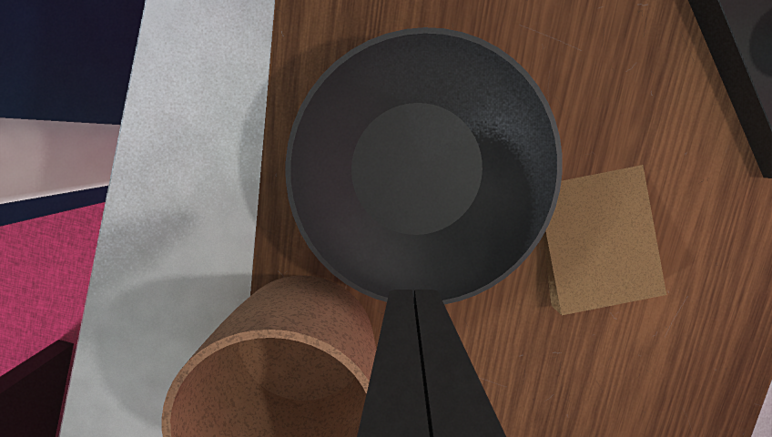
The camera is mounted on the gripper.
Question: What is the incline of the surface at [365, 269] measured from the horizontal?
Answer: 56 deg

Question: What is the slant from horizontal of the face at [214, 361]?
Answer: 87 deg

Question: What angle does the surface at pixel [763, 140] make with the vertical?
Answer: 0 deg

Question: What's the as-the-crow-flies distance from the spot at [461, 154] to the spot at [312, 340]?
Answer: 14.5 cm

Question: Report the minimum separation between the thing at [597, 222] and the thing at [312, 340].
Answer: 12.4 cm

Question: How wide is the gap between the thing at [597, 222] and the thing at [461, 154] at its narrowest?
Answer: 2.6 cm

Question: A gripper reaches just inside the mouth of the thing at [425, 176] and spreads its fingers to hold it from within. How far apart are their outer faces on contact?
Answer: 14.5 cm

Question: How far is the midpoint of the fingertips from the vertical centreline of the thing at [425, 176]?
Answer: 3.3 cm

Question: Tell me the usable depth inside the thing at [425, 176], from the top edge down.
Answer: 4.0 cm

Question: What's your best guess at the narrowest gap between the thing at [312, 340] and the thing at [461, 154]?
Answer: 1.4 cm

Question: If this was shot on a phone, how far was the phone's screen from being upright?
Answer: 79 deg

